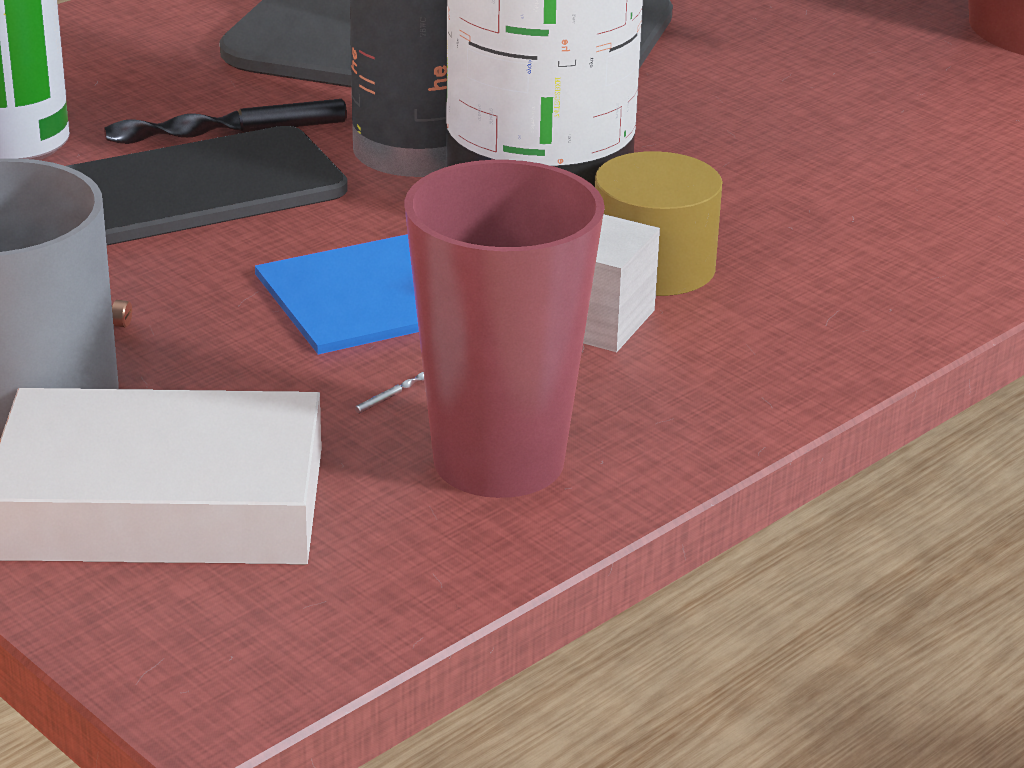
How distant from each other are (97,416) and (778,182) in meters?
0.39

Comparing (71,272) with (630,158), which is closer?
(71,272)

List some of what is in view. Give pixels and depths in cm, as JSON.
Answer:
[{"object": "tile", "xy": [346, 293], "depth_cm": 95.3}, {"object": "box", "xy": [159, 476], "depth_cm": 79.0}]

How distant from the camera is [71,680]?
2.410 ft

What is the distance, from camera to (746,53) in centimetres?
119.7

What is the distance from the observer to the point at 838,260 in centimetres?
99.7

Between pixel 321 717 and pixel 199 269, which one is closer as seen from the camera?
pixel 321 717

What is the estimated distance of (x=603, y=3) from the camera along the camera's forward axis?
951 mm

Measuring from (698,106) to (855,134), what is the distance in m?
0.08

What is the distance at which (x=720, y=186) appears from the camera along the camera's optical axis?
961mm

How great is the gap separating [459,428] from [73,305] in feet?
0.51

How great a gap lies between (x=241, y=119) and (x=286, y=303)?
0.590ft

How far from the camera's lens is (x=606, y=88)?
0.97 metres

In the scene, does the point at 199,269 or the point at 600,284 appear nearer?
the point at 600,284

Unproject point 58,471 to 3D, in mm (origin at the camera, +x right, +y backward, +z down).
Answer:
(-164, -791, 32)

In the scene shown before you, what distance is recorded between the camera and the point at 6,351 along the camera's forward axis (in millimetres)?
830

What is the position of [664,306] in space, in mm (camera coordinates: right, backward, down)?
(67, -958, -34)

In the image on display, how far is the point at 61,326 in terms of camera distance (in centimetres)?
83.6
